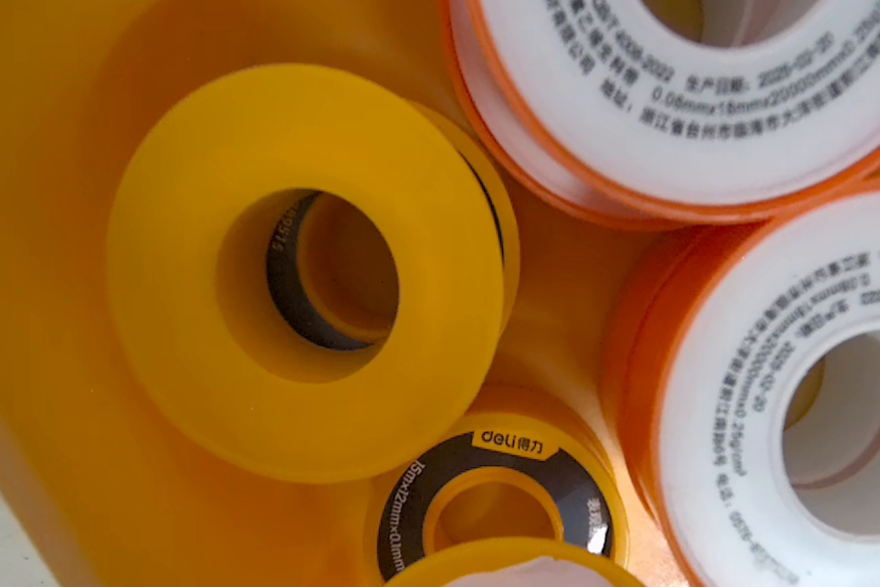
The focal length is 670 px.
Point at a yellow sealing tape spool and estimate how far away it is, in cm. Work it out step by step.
Position in the image: (311, 415)
Edge pixels: (120, 182), (487, 366)
Apparent span = √((487 − 120)² + (366 − 182)²) = 411 px
Real span ≈ 5.8 cm
Distance = focal length × real span / apparent span = 670 × 5.8 / 411 = 9.5 cm
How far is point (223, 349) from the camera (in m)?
0.101
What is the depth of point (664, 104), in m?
0.090
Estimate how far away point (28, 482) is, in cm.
8.4
